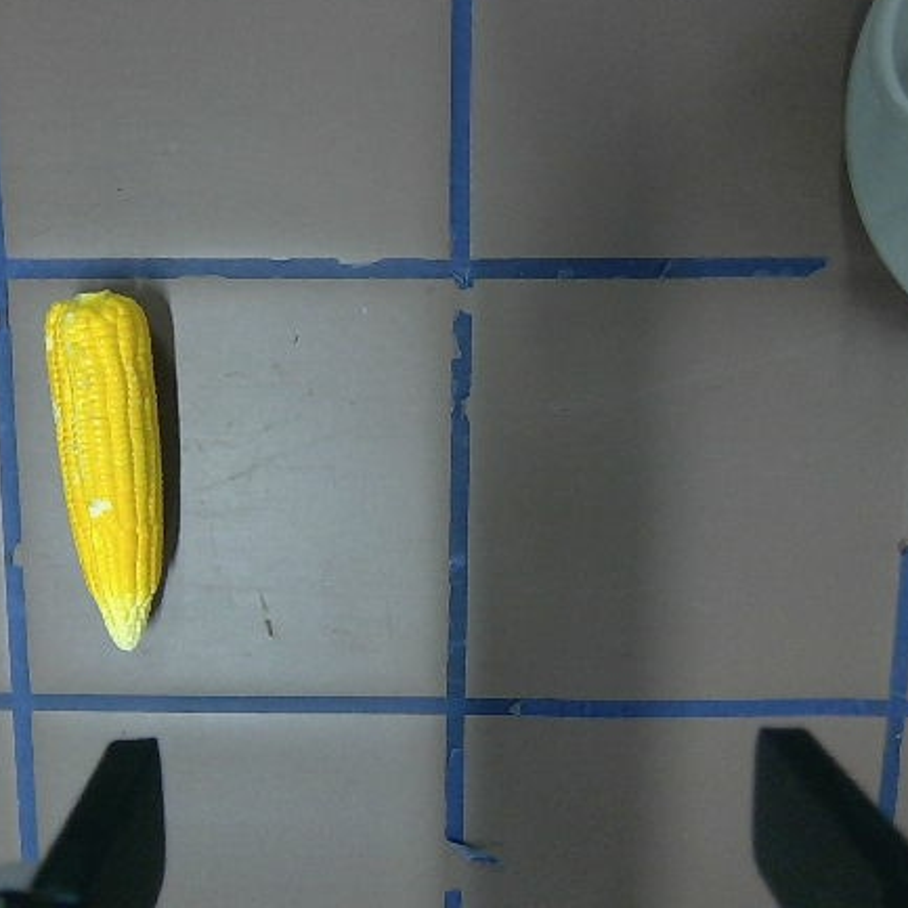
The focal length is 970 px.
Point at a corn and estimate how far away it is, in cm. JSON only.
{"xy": [101, 372], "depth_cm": 46.6}
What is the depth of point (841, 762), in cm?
53.2
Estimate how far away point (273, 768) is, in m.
0.539
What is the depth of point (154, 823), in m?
0.141
